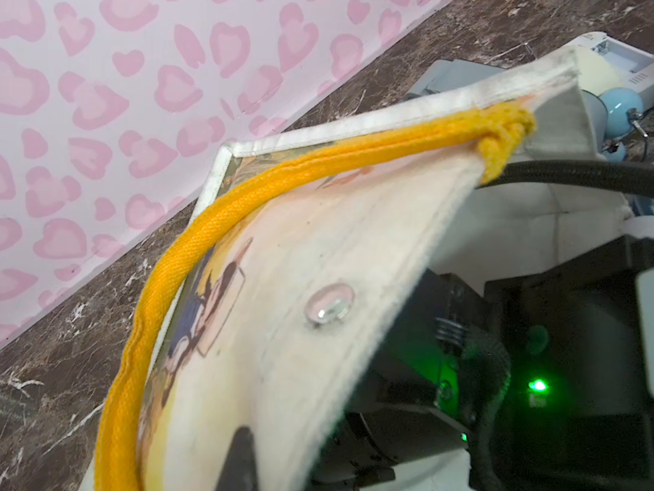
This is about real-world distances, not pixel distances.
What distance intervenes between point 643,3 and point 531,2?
10.8cm

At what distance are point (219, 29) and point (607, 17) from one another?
1.437 feet

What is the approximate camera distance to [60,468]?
39.5 cm

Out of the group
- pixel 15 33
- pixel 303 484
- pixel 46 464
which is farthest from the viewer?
pixel 46 464

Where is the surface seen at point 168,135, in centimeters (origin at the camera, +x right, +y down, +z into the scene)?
(-22.7, -14.6, 52.4)

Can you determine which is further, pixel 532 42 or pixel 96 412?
pixel 532 42

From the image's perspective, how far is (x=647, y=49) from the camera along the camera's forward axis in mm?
431

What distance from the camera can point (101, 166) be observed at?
499 millimetres

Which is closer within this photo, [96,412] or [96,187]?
[96,412]

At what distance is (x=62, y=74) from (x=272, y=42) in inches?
10.66

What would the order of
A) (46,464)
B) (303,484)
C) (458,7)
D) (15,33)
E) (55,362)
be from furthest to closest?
(458,7) → (55,362) → (46,464) → (15,33) → (303,484)

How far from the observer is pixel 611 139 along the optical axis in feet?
1.099

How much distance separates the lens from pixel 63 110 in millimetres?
438

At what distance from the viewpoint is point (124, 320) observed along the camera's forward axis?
1.566 feet

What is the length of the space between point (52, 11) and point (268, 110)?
296 mm

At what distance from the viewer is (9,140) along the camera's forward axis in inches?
16.72

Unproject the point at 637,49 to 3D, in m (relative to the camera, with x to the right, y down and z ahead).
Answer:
(0.271, -0.165, 0.396)

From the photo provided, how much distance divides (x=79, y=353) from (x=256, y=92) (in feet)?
1.349

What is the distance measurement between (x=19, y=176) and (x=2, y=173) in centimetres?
1.8

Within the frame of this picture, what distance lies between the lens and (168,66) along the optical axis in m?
0.474

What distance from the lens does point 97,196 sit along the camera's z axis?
0.520 m

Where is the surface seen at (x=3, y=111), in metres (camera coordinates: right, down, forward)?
(-0.385, -0.149, 0.405)

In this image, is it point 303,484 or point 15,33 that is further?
point 15,33
